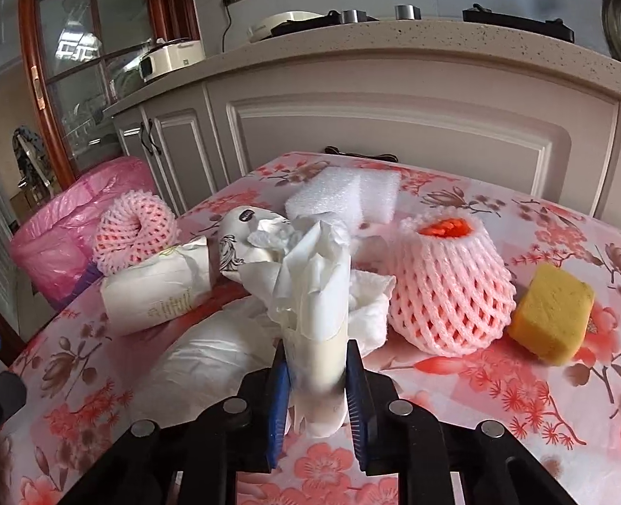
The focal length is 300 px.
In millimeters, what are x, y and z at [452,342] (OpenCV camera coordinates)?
(73, 45, 137)

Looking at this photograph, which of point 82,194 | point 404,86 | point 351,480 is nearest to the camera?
point 351,480

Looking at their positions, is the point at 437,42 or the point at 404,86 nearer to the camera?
the point at 437,42

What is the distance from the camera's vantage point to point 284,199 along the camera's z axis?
0.35 m

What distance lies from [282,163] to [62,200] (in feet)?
1.30

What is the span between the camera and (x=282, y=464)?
0.12 meters

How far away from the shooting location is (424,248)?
0.461 ft

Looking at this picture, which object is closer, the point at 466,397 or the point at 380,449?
the point at 380,449

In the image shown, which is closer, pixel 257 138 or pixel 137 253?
pixel 137 253

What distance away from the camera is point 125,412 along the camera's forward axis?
0.497ft

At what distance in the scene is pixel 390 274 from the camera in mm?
155

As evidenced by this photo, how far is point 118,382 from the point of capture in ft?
0.56

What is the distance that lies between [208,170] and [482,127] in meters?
0.67

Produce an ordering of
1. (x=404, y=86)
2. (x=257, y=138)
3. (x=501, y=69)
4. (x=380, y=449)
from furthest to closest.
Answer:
(x=257, y=138)
(x=404, y=86)
(x=501, y=69)
(x=380, y=449)

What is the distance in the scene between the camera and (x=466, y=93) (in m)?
0.30

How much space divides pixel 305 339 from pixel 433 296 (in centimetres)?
7.7

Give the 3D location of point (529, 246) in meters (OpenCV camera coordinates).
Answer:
(0.200, -0.009, 0.224)

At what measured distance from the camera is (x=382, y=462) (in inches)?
2.36

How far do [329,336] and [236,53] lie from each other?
53.8 cm

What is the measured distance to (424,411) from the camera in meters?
0.07

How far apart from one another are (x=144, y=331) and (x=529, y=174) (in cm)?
45.8

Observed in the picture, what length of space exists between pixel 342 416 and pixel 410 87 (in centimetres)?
39.2

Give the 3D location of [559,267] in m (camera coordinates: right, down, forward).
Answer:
(0.218, 0.008, 0.197)
